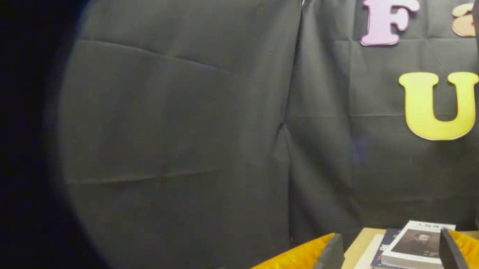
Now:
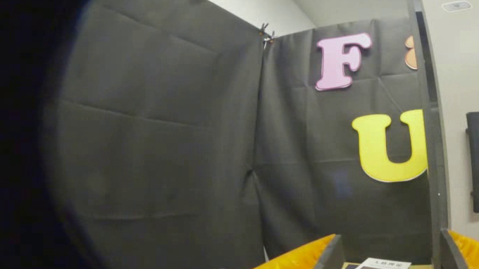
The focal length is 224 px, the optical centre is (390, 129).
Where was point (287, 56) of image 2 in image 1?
[329, 12]
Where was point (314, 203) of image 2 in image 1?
[351, 160]
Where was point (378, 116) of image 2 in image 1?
[426, 74]
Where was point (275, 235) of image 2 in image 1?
[302, 198]
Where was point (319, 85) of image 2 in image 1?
[365, 40]
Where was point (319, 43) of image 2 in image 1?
[365, 2]
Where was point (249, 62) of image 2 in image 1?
[287, 15]
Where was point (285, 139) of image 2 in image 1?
[325, 92]
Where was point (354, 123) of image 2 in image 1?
[401, 79]
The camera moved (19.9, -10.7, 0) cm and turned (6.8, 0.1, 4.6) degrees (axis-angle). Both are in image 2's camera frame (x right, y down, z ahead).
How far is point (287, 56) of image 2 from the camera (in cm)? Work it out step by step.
In image 1: (329, 12)
Lens distortion: too large to triangulate
Estimated depth ≈ 113.4 cm
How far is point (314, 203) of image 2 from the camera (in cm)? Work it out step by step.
In image 1: (351, 160)
Lens distortion: too large to triangulate
Estimated depth ≈ 97.0 cm
